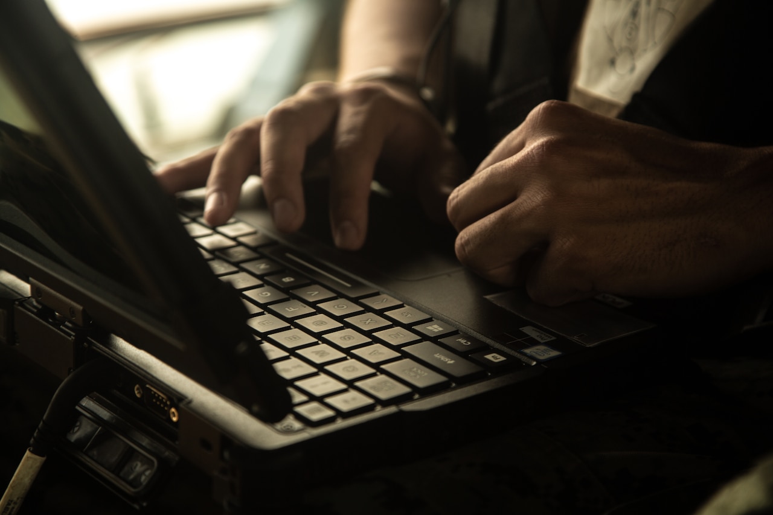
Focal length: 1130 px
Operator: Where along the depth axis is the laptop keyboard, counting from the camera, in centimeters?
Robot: 66.0 centimetres
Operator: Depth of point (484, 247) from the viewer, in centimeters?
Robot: 72.4 centimetres
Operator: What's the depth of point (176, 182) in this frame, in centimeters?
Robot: 88.9 centimetres
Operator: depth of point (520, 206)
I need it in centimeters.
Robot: 71.3 centimetres
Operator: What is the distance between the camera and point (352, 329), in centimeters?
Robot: 66.3 centimetres
